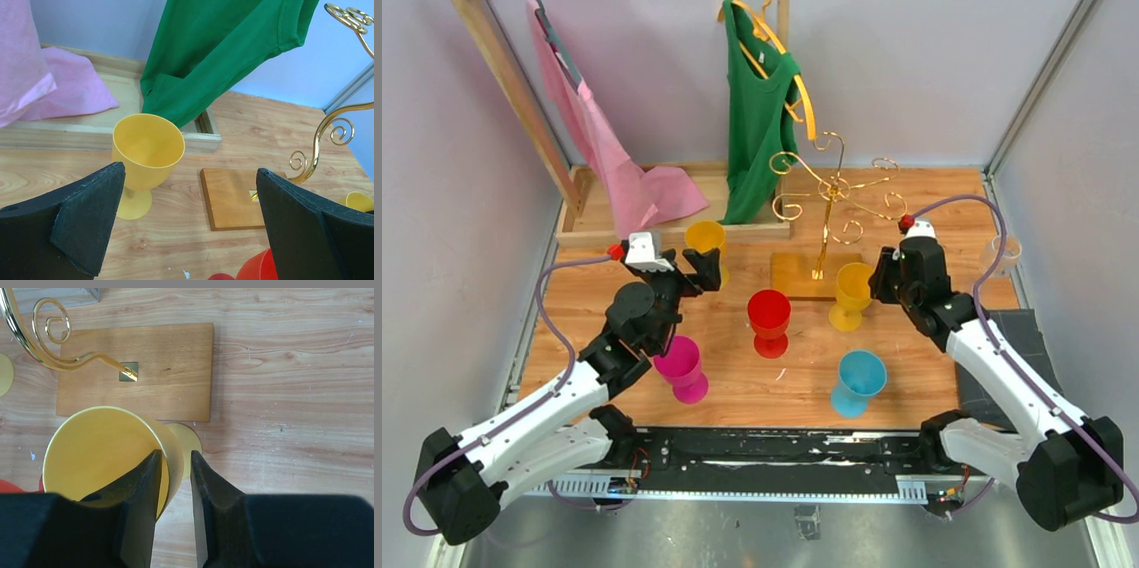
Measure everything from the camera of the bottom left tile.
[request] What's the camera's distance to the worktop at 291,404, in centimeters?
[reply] 26.7 cm
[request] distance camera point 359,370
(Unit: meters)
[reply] 0.254 m
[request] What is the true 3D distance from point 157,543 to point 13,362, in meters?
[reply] 0.354 m
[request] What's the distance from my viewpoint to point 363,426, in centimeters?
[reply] 25.0 cm
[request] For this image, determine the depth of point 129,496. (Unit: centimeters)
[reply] 7.6 cm
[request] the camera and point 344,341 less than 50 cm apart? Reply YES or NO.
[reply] YES
